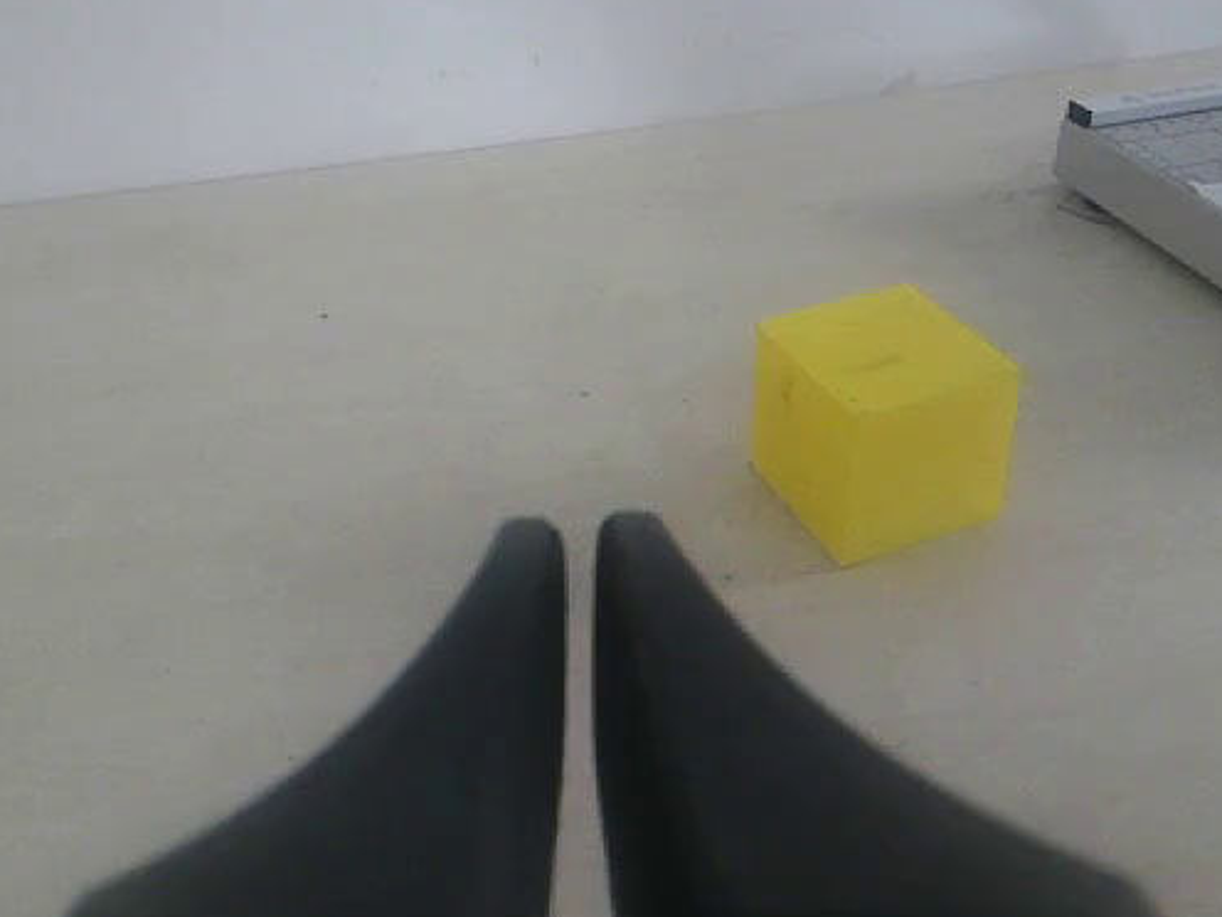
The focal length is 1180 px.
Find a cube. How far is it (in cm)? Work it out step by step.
Pixel: (885, 420)
Endpoints: (753, 456), (1019, 385)
Apparent size = sqrt((1019 - 753)**2 + (456 - 385)**2) = 275 px
Real size ~ 9.2 cm
Depth = focal length * real size / apparent size = 1180 * 9.2 / 275 = 39.5 cm
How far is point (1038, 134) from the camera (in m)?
0.658
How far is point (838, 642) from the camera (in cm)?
35.7
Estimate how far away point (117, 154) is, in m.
0.639
